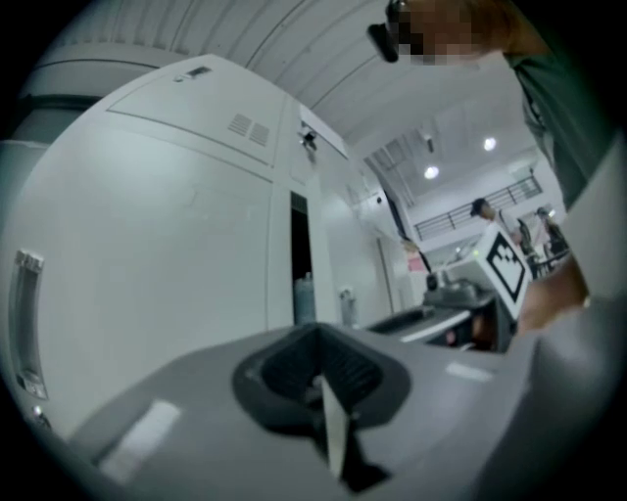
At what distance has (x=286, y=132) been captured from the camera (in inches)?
10.00

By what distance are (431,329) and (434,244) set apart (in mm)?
6259

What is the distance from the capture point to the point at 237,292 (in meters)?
0.121

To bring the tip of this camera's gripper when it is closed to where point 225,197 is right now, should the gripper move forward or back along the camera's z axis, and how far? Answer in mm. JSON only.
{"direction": "forward", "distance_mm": 26}

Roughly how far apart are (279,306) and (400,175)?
537.4 cm

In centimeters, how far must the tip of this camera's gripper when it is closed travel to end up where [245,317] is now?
7.1

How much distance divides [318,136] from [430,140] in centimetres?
511.7

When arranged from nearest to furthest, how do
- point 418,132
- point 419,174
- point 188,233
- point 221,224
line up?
point 188,233, point 221,224, point 418,132, point 419,174

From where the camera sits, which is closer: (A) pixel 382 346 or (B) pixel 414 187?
(A) pixel 382 346

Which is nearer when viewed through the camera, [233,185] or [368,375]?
[368,375]

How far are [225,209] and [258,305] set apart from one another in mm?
101

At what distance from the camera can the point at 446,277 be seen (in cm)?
12.2

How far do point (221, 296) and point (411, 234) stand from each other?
628.4cm

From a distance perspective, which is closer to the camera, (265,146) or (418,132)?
(265,146)

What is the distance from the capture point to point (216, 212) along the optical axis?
12.6 cm

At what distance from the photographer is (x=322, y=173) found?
0.974 feet

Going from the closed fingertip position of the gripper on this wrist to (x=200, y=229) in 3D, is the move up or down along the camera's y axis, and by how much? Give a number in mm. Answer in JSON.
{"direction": "up", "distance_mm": 72}

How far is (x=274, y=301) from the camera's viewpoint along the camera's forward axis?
143 mm

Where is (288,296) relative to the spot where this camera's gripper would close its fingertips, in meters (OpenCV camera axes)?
(-0.037, -0.002, 0.047)

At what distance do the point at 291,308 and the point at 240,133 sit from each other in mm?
253

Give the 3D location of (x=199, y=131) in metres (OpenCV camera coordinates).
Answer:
(-0.144, -0.149, 0.126)

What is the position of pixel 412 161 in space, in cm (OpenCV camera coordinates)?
(307.3, -277.7, 369.9)

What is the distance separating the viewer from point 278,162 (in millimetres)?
209

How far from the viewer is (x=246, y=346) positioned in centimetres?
6.5

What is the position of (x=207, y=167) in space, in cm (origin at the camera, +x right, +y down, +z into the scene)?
(-11.7, -9.0, 12.7)

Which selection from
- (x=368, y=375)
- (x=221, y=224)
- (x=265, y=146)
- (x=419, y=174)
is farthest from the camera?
(x=419, y=174)

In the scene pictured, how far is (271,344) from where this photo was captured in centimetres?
7.0
